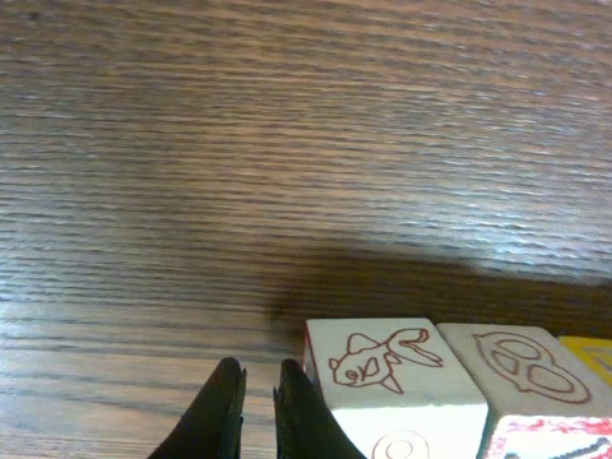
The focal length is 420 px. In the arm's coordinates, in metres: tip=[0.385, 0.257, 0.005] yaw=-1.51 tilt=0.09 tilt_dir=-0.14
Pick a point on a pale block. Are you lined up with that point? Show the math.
Pale block: at (404, 399)
Spot straight below the gripper: (256, 350)
Offset right in the picture ≈ 0.028 m
Offset up in the picture ≈ 0.008 m, after correcting for the viewing angle (in raw pixels, the point is below the landing spot)
Picture right, in the arm's axes = (cos(yaw), sin(yaw)) = (cos(-1.51), sin(-1.51)) = (0.061, -0.998)
Picture up, in the arm's axes = (-sin(yaw), cos(yaw)) = (0.998, 0.061)
Move = offset right × picture right + offset up × picture up = 0.028 × (0.061, -0.998) + 0.008 × (0.998, 0.061) = (0.010, -0.027) m
Goal = tip + move = (0.385, 0.257) + (0.010, -0.027) = (0.395, 0.230) m
Length of the move = √(0.010² + (-0.027)²) = 0.029 m
Lined up (within 0.02 m)? 0.029 ≥ 0.02, so no
